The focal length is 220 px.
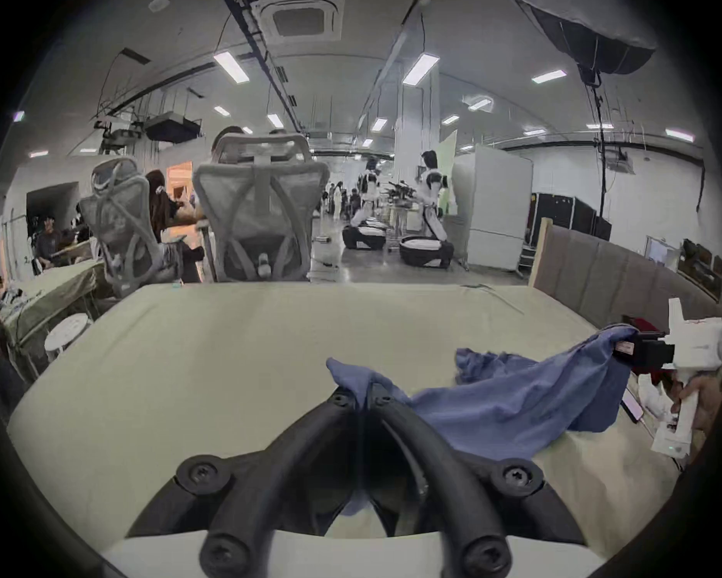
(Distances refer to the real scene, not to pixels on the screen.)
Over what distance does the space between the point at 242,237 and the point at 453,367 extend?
846 millimetres

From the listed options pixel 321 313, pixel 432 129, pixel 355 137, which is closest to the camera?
pixel 321 313

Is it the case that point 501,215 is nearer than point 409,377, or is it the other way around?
point 409,377

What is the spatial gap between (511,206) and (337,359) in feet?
10.633

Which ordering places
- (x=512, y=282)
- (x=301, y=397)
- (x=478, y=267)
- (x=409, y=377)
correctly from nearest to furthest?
(x=301, y=397)
(x=409, y=377)
(x=512, y=282)
(x=478, y=267)

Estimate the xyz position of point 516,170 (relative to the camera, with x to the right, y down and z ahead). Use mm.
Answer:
(2139, -1635, 2263)

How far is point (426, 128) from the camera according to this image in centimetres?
448.8

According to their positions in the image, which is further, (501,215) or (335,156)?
(335,156)

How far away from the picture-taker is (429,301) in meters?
0.724

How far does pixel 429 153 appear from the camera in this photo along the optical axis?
2358 mm

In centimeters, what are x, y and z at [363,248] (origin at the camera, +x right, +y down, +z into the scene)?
(4.0, -64.8, 345.6)

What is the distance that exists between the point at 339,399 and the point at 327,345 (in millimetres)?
388

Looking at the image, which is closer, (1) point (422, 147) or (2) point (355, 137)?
(1) point (422, 147)

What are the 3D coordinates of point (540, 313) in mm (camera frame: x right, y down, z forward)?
(686, 89, 658)

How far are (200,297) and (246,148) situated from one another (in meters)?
0.526

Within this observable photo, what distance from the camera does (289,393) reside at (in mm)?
338

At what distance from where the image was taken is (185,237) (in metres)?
1.117

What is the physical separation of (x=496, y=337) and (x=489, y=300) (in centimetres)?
27.2

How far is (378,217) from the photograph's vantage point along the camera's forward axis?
3.998 metres

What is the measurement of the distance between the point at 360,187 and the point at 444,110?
15.019 feet

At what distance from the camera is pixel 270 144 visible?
0.590 meters

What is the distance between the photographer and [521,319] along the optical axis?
61.5cm

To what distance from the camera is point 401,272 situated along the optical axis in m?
2.549
